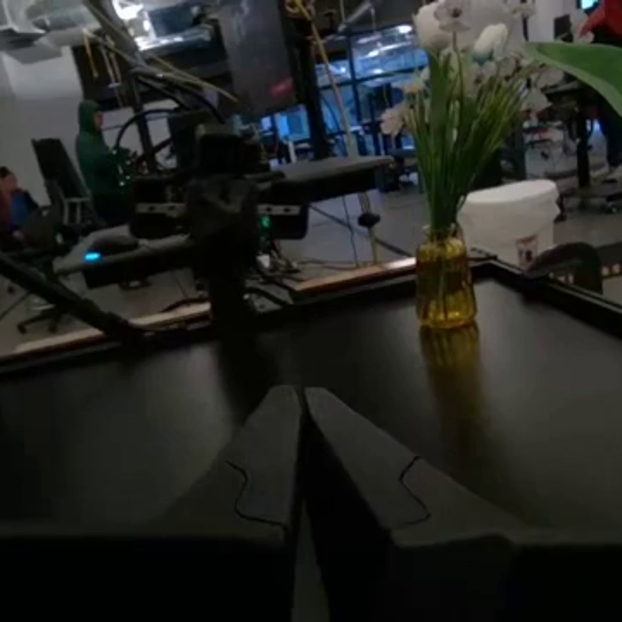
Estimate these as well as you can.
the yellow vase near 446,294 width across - 0.06 m.
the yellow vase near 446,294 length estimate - 0.11 m.
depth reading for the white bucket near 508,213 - 2.62 m.
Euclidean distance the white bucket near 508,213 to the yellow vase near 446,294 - 2.28 m.
